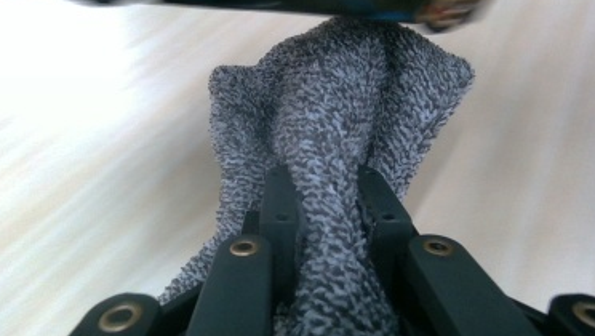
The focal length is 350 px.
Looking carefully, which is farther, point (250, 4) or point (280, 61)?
point (280, 61)

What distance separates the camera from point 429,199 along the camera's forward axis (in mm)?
170

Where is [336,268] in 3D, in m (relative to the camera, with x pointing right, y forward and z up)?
(0.008, 0.071, -0.021)

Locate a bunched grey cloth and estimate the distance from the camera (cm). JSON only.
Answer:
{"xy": [333, 140], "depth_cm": 9.5}

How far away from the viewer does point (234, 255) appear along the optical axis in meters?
0.067

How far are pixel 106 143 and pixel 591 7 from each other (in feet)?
1.166

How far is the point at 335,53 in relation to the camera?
0.344ft

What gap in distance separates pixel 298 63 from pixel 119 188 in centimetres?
10.0

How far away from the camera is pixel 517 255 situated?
0.526ft

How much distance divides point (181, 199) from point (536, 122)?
0.662 feet

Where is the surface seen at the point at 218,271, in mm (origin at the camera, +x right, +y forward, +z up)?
(-14, 63, -19)

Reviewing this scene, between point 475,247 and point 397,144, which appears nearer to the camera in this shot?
point 397,144

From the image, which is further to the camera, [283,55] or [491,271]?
[491,271]

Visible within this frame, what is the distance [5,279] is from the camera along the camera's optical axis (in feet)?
0.423

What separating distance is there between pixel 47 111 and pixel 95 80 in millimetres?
28

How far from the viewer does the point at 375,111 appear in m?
0.111

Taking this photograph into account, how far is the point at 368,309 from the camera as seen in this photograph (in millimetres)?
69

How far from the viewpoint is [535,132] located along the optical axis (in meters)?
0.201
